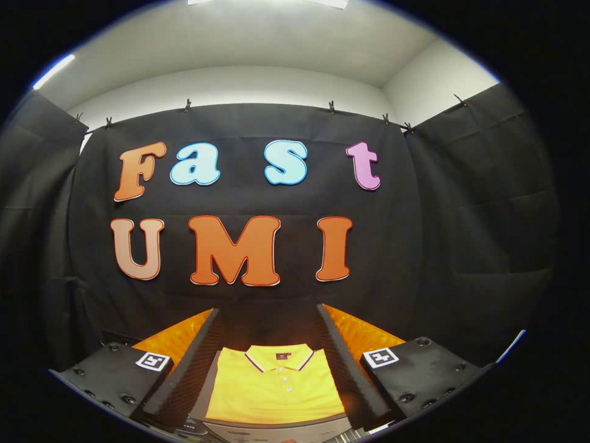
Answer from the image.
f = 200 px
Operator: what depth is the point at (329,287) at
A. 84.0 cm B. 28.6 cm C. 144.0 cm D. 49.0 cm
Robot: A.
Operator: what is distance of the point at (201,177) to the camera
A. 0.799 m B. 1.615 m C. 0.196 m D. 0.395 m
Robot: A.
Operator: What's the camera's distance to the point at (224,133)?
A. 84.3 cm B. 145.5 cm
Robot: A.
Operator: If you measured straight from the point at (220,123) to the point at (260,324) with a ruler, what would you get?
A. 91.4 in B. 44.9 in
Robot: B.
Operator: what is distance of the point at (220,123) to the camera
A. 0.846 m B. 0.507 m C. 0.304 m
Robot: A.
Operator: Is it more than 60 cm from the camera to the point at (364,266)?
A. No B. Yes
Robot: B.
